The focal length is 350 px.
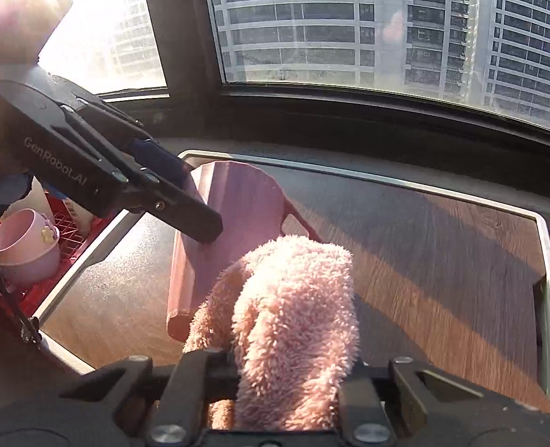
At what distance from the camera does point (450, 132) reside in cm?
33.6

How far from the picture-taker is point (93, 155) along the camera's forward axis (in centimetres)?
13.0

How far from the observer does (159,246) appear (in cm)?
28.6

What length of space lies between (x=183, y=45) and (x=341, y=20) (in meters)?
0.197

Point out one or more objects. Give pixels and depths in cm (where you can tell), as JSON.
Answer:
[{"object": "pink cup", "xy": [24, 248], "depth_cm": 34.6}, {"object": "fluffy pink cloth", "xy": [293, 299], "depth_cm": 9.2}, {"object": "red basket", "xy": [66, 225], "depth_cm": 48.1}, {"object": "container", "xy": [242, 202]}]

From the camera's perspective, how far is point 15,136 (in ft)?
0.357

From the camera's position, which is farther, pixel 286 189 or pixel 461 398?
pixel 286 189

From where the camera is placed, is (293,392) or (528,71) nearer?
(293,392)

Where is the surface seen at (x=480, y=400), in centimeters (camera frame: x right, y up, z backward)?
(4.5, -3.7, -5.8)

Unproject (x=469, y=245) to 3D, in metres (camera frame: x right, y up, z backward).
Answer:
(0.161, -0.015, -0.254)

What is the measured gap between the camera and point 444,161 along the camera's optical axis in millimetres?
351

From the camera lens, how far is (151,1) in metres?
0.358

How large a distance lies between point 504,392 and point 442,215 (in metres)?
0.165

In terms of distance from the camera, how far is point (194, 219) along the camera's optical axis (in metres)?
0.177

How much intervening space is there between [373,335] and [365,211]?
12.2 centimetres

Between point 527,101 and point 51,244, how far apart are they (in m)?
0.618

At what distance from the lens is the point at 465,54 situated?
317 millimetres
